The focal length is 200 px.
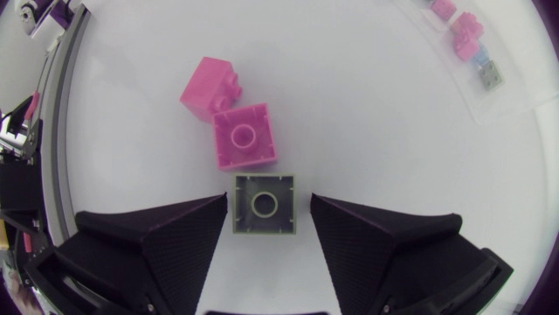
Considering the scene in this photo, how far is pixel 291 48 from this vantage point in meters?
0.141

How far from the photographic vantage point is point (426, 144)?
0.121 metres

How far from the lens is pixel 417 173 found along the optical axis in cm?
11.7

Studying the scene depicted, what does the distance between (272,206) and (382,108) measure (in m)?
0.104

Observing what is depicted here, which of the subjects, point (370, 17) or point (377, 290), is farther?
point (370, 17)

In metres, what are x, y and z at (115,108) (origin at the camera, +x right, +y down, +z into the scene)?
(-0.140, -0.035, 0.136)

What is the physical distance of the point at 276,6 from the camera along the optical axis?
6.06 inches

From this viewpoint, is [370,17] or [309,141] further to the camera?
[370,17]

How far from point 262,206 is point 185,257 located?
47 millimetres

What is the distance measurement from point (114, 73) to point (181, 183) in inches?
5.63

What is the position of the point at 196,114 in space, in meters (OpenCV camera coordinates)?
(-0.047, -0.021, 0.117)

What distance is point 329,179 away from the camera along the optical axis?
4.68 inches

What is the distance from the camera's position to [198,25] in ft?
0.498

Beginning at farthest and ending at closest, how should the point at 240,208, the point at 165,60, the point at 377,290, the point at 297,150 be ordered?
1. the point at 165,60
2. the point at 297,150
3. the point at 240,208
4. the point at 377,290

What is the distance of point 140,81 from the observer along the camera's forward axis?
0.141 m

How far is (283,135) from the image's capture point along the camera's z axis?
126 millimetres

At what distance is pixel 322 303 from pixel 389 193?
0.088m

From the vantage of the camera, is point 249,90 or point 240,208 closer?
point 240,208

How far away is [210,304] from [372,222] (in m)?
0.122

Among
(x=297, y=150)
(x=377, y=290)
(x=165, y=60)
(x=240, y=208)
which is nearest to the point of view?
(x=377, y=290)

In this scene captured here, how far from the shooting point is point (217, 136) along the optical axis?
10.5 centimetres

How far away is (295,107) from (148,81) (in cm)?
12.5

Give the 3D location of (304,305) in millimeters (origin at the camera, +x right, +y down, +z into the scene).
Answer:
(22, 105, 100)
